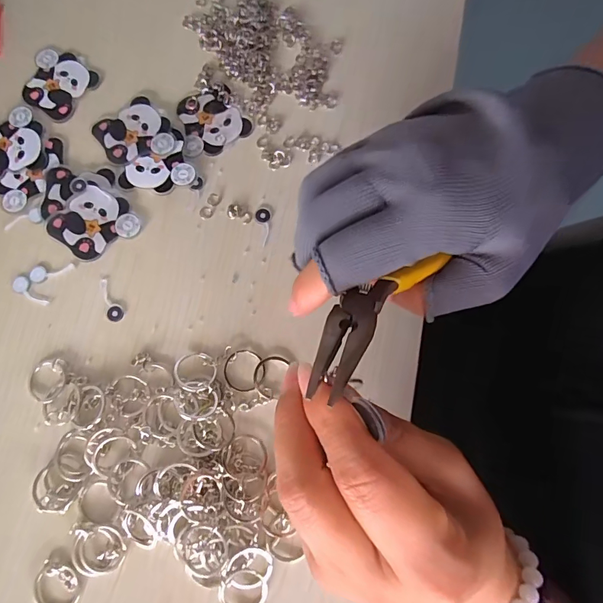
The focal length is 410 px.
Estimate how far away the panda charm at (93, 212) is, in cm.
25.9
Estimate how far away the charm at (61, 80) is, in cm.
28.1
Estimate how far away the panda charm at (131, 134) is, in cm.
27.1
